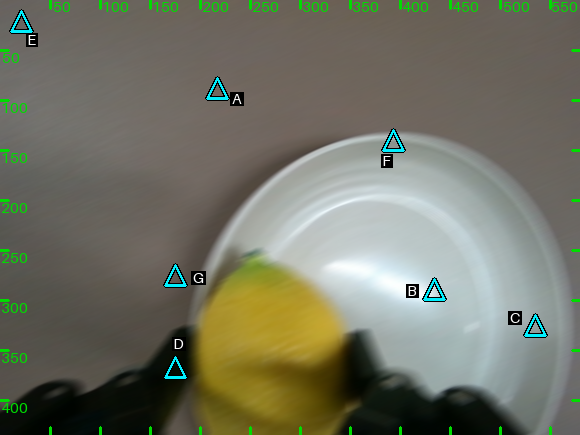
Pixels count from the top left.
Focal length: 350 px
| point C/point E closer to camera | Point E |
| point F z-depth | 170 millimetres |
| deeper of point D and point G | Point G |
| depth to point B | 191 millimetres |
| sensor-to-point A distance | 174 millimetres |
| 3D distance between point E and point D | 167 millimetres |
